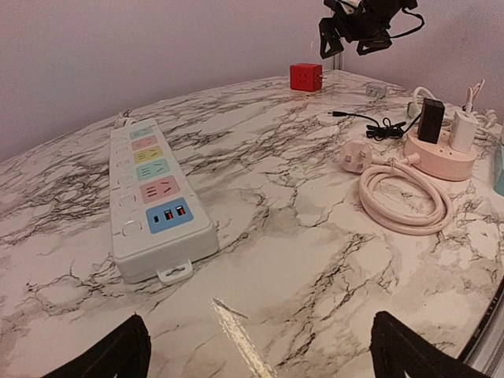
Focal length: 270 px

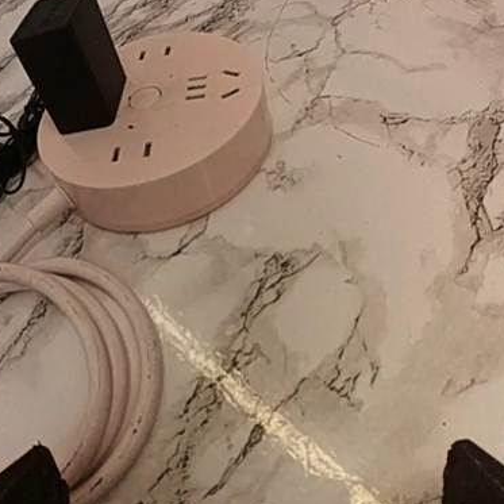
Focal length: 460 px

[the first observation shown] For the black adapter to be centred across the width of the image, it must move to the left.
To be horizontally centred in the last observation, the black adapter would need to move right.
